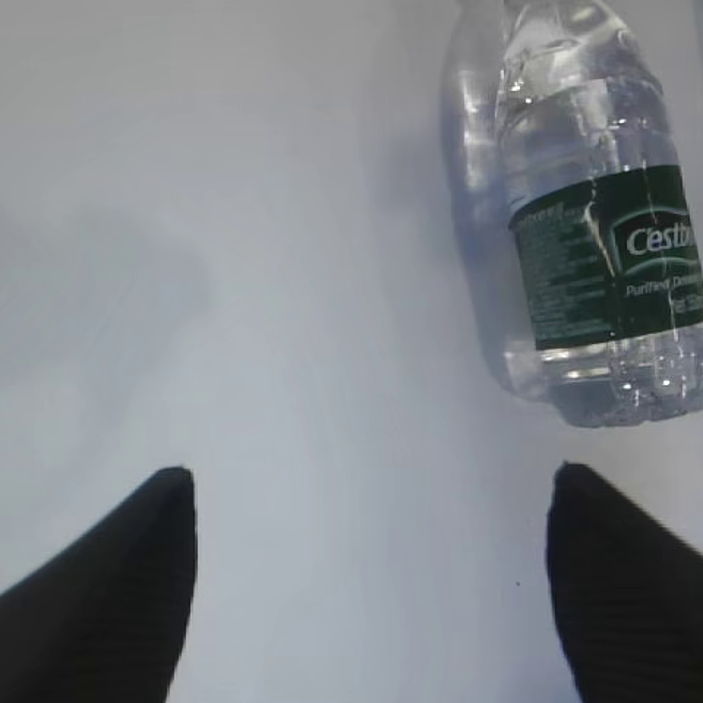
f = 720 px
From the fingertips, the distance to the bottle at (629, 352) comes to 14.7 cm.
